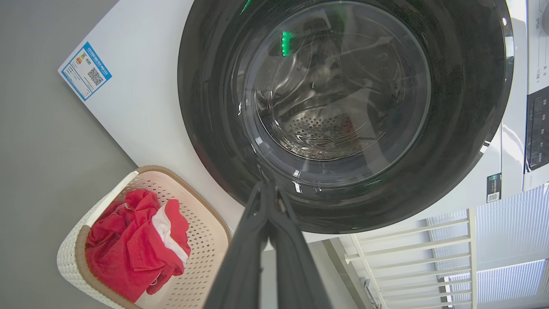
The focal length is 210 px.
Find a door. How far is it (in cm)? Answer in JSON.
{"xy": [206, 86], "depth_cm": 30.3}
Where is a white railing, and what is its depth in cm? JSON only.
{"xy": [407, 249], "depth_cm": 119.0}
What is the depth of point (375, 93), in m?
0.321
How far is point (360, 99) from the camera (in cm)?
33.2
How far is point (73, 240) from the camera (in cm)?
26.7
